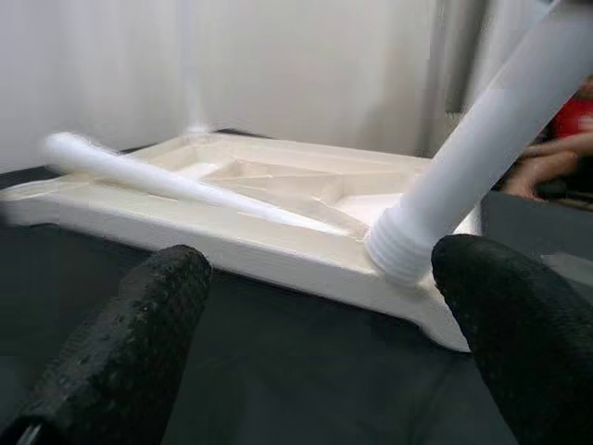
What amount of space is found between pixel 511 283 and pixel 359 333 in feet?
0.614

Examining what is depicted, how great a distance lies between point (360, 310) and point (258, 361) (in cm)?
8.0

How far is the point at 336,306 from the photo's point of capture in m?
0.267

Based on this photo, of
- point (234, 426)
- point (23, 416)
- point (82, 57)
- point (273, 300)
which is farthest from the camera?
point (82, 57)

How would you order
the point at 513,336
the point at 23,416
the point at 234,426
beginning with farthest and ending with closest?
the point at 234,426, the point at 513,336, the point at 23,416

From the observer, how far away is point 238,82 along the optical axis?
2.604 feet

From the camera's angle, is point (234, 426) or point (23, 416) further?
point (234, 426)

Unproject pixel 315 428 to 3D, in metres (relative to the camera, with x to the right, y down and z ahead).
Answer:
(0.008, 0.107, 0.194)

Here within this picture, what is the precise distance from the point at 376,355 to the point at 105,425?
20.5 centimetres

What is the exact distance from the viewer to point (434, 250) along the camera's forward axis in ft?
0.337

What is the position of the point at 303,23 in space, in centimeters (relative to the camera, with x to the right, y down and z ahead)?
(0.8, -45.1, 85.4)

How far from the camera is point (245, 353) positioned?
23.7 centimetres

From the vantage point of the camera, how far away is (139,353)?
0.061 meters

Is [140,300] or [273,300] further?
[273,300]

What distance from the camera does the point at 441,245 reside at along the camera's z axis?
0.099 meters

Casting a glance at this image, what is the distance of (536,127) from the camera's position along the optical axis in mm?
186

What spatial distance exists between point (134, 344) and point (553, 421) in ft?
0.227

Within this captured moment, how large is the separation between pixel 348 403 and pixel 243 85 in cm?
73.0

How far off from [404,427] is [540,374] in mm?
157

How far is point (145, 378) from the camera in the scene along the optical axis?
0.063m

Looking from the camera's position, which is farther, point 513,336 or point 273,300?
point 273,300

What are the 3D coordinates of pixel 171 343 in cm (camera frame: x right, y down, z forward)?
(-2.4, 2.3, 7.2)

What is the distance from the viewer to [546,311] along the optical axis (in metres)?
0.065
